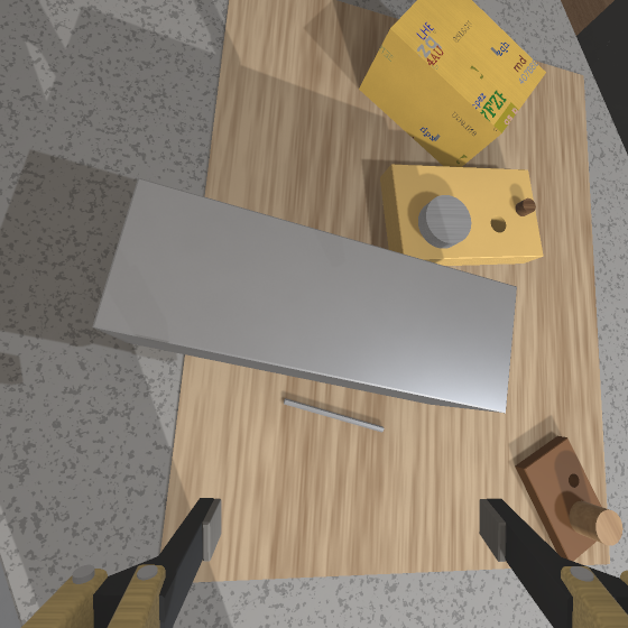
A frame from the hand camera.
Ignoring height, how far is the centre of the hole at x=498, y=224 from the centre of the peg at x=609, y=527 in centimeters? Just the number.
21.4
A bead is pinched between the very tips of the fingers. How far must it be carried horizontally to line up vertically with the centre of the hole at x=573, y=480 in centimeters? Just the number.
20.7
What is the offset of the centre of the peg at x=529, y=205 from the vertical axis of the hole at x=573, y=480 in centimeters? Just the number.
19.7
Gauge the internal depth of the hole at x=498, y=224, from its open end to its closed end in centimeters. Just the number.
1.2
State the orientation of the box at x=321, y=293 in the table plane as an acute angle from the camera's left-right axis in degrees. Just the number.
11
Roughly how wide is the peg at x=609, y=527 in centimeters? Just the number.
2.2
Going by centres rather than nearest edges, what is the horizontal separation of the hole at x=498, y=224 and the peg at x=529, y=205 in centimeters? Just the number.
2.5
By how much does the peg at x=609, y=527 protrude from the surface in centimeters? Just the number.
2.0
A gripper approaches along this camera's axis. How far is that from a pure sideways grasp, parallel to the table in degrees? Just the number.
73
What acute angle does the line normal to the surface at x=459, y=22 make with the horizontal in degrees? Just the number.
90
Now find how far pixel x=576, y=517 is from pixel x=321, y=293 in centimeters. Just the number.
24.5
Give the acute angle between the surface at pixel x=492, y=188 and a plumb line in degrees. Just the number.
90
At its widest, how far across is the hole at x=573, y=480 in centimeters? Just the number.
0.9
